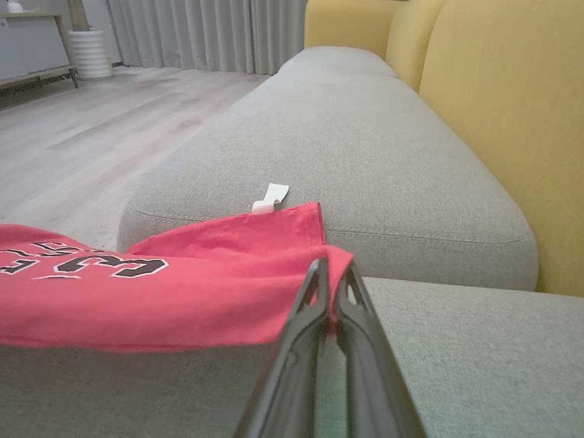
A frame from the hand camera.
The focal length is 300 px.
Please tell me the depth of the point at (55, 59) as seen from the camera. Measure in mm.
2331

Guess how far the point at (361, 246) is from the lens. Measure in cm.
33.1

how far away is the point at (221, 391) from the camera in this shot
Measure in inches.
5.6

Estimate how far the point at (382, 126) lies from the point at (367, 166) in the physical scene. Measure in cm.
18.5

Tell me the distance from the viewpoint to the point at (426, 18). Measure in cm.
115.7

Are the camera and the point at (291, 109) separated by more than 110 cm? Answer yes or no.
No.

